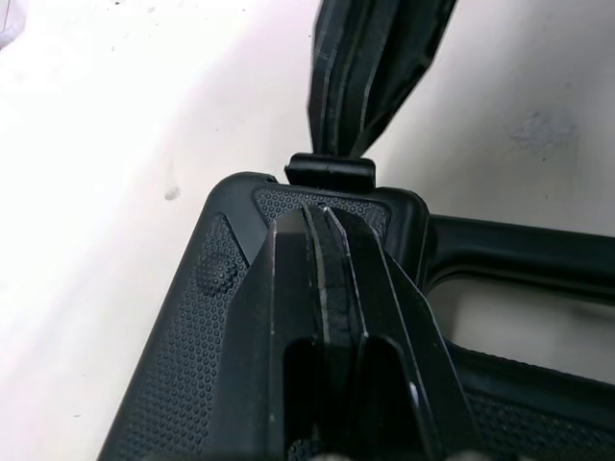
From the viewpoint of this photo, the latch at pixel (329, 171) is 108 millimetres away.
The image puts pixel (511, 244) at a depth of 108 millimetres.
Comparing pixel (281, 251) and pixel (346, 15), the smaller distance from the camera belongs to pixel (281, 251).
